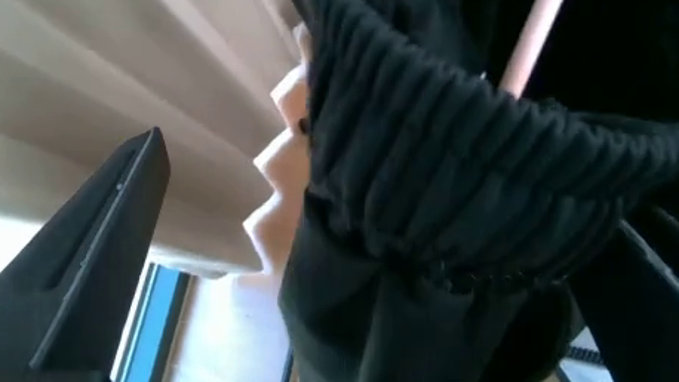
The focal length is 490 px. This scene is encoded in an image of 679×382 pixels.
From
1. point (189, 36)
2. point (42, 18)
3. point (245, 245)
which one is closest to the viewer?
point (42, 18)

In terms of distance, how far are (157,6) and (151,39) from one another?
0.058 m

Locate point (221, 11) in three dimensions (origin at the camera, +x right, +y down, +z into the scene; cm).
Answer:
(-25.1, -38.4, 99.6)

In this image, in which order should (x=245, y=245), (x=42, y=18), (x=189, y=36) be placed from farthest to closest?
(x=245, y=245)
(x=189, y=36)
(x=42, y=18)

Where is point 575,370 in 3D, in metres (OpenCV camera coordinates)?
(0.375, 0.286, 0.802)

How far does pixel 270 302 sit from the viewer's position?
120.7 cm

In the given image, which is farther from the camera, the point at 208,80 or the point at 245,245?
the point at 245,245

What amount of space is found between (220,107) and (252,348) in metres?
0.594

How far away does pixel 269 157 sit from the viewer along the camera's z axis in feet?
4.293

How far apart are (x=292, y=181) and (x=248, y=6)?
455 mm

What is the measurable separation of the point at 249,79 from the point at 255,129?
5.37 inches

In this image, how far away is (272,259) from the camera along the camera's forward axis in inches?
48.60

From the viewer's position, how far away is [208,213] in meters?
1.071

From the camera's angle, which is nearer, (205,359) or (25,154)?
(25,154)

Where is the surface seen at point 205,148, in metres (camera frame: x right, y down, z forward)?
(-0.269, -0.085, 0.952)

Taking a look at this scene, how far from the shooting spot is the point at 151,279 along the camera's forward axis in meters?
1.223

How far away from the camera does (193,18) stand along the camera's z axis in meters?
0.872

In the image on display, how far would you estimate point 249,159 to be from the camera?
1.242 meters

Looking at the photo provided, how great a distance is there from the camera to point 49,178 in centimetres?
64.6

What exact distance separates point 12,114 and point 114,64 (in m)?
0.200

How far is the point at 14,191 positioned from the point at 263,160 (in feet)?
2.500

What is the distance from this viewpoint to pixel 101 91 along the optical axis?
26.48 inches
